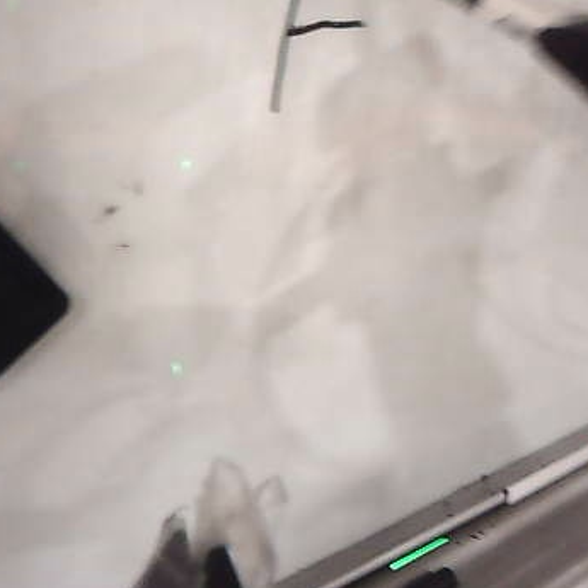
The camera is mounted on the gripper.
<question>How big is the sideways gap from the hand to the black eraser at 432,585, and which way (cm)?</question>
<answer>10.6 centimetres right</answer>
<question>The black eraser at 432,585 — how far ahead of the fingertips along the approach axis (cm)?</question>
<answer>24.7 centimetres</answer>
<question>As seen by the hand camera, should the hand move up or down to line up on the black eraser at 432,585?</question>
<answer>down</answer>
